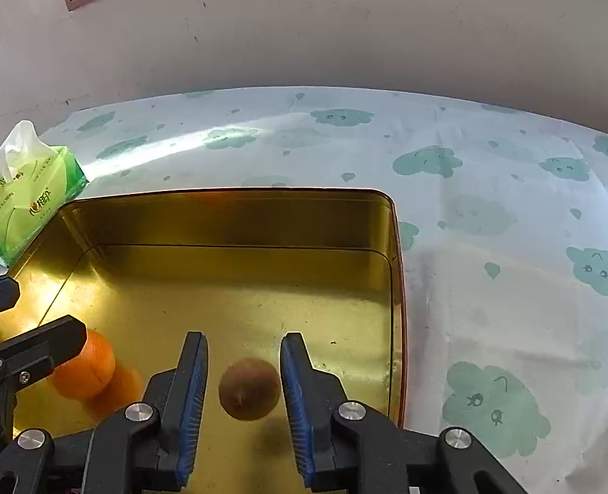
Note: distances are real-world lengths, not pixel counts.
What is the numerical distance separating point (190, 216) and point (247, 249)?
0.044 m

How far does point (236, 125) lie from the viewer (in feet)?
1.269

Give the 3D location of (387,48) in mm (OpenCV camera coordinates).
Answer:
(136, -295, 470)

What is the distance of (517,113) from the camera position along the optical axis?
357 mm

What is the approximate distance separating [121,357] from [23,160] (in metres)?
0.230

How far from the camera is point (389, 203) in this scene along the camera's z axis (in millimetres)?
185

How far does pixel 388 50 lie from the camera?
47.4 centimetres

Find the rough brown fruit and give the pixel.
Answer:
(248, 390)

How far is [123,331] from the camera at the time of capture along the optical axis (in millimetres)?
199

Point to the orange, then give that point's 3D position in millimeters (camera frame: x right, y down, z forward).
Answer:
(89,366), at (-107, 62, 151)

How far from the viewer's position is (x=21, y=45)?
26.71 inches

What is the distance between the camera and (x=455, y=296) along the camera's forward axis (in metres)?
0.194

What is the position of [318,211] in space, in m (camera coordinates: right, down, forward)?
(0.009, -0.021, 0.211)

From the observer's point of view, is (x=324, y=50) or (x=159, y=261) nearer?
(x=159, y=261)

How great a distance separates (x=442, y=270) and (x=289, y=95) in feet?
1.032

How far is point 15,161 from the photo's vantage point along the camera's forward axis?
24.7 centimetres

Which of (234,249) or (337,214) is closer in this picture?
(337,214)

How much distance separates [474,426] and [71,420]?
0.213 m

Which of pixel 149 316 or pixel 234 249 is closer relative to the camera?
pixel 149 316
